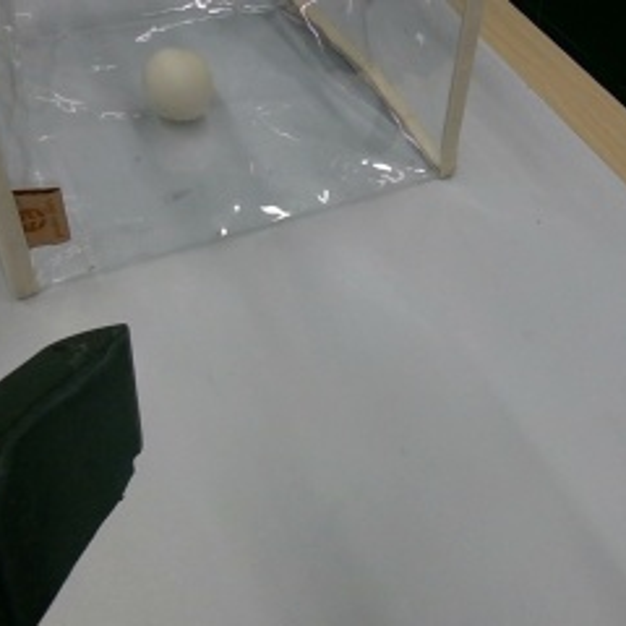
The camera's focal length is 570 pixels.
the depth at the small tan label? Round it. Say it as you would aloud.
twenty-three centimetres

the white ball how wide
Round it. Say it as you would aloud.
four centimetres

